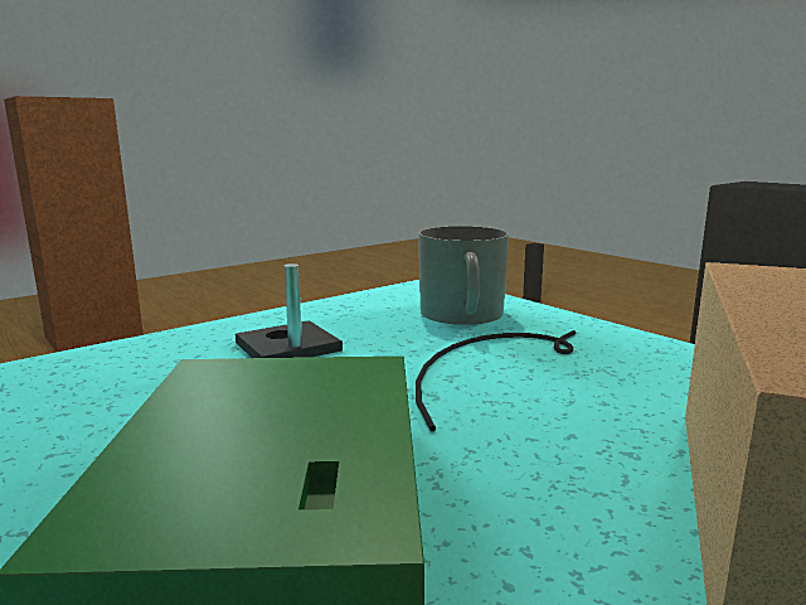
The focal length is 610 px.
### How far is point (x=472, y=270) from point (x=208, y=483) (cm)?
31.9

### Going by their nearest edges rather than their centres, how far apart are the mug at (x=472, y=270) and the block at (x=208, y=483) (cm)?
16.5

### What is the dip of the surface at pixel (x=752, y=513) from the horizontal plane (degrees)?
90

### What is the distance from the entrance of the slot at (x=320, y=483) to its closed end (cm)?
1.0

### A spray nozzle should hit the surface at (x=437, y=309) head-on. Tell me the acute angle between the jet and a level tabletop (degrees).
2

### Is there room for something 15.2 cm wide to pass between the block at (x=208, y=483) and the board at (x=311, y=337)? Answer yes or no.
no

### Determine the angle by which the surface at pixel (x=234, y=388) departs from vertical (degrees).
90

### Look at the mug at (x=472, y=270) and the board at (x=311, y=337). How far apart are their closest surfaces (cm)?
10.4

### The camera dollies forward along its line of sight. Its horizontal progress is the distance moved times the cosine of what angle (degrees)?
16

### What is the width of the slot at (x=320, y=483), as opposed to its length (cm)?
1.2

